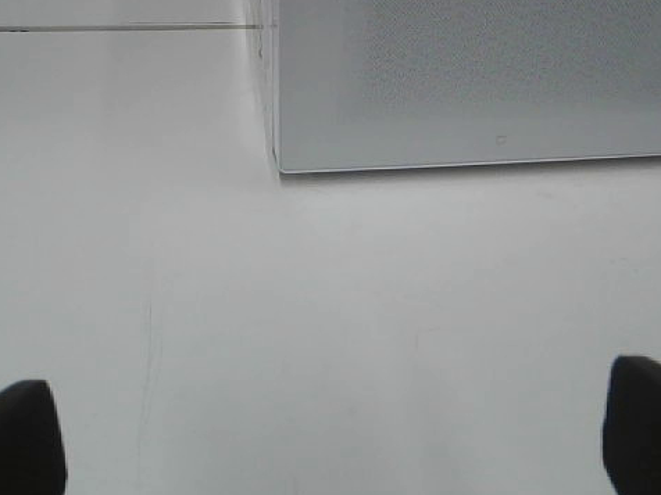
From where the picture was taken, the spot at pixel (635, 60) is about 19 inches away.
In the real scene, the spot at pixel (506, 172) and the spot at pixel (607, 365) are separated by 7 inches, point to point.
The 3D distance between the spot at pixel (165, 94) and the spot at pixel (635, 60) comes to 15 inches.
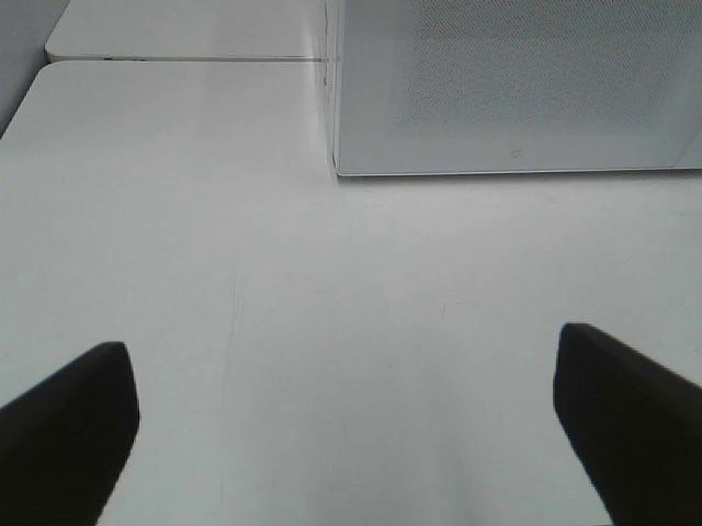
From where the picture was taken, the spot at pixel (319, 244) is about 19 inches away.
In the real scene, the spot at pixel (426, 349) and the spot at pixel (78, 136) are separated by 17 inches, point to point.
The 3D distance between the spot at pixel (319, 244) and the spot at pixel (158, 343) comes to 6 inches.
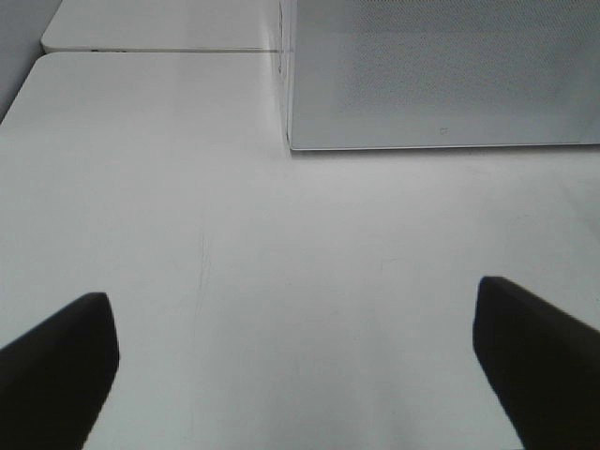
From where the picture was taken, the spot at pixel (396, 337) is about 15 inches away.
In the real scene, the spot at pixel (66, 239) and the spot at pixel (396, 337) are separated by 13 inches, point to point.
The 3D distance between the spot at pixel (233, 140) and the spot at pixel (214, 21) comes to 12 inches.
